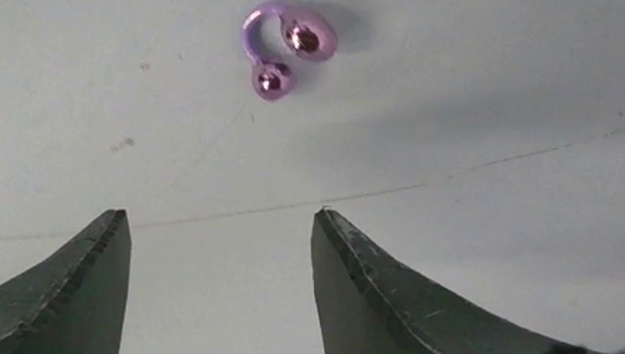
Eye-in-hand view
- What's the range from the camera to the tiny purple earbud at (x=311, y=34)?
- 190 mm.
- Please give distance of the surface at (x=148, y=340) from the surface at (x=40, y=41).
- 113 mm.
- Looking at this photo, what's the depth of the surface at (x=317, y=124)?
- 205 mm.
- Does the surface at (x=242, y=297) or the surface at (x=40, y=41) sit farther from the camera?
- The surface at (x=242, y=297).
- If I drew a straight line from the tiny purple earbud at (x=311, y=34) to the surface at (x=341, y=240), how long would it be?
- 89 mm.
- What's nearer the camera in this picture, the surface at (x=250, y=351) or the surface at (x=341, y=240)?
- The surface at (x=341, y=240).
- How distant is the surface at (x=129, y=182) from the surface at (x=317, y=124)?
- 64 mm.
